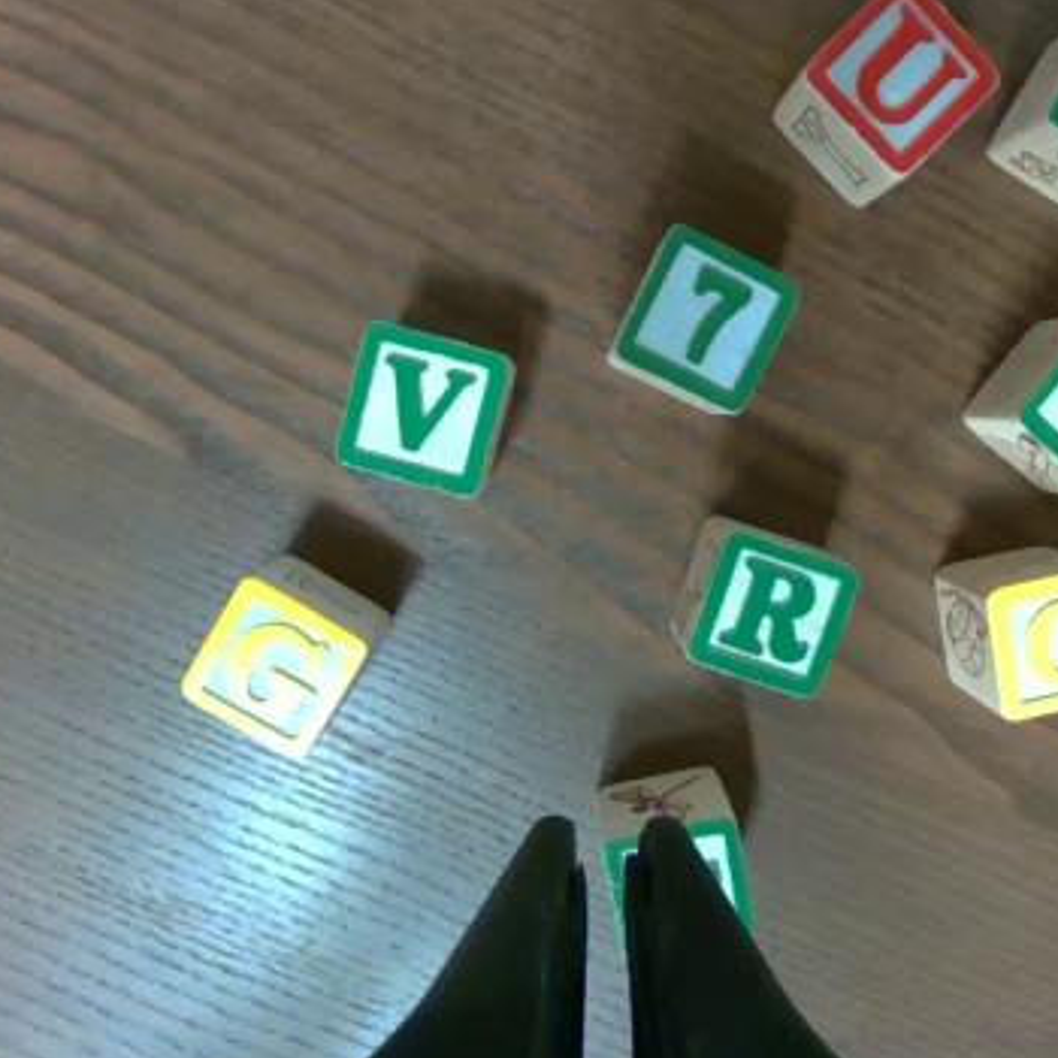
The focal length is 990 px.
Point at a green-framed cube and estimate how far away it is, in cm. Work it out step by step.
Position in the image: (424, 409)
Opposite edges: (353, 390), (499, 429)
Size in pixels = sqrt((499 - 353)^2 + (429 - 390)^2) = 151 px
Actual size: about 3.0 cm
Depth = focal length * actual size / size in pixels = 990 * 3.0 / 151 = 19.7 cm
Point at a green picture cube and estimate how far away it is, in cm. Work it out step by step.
Position in the image: (766, 600)
Opposite edges: (740, 679), (787, 538)
Size in pixels = sqrt((787 - 740)^2 + (679 - 538)^2) = 149 px
Actual size: about 3.1 cm
Depth = focal length * actual size / size in pixels = 990 * 3.1 / 149 = 20.6 cm
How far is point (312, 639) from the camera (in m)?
0.203
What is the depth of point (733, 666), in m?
0.208
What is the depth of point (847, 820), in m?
0.245
